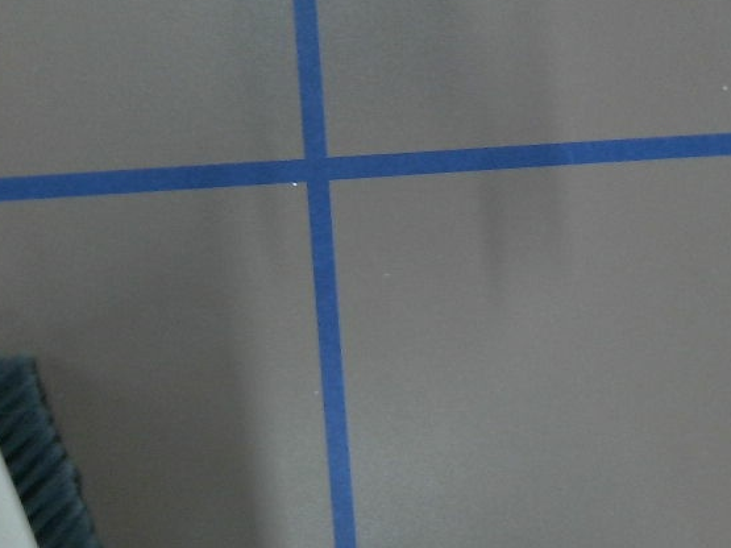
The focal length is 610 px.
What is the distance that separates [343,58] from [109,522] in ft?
0.765

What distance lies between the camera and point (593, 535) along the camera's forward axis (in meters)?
0.284

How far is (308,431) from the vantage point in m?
0.278

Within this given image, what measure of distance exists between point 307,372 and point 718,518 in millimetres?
209

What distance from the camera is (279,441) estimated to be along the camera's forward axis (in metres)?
0.278

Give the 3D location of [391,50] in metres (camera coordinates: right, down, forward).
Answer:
(0.012, -0.098, 0.268)

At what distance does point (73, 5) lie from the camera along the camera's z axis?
0.264 m

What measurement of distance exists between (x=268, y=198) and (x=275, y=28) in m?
0.073

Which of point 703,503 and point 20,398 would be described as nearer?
point 20,398

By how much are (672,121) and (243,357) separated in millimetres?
221

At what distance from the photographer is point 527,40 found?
0.268m

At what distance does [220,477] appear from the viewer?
0.913ft

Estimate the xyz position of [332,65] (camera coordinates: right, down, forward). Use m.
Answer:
(-0.014, -0.091, 0.267)

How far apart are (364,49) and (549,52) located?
8.2cm

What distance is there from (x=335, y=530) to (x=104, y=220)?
17.4cm

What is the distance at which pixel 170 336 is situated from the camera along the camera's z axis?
274 millimetres

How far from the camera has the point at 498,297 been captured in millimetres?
276

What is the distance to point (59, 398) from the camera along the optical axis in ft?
0.901

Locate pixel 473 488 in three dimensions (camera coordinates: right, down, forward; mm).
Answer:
(50, 100, 281)
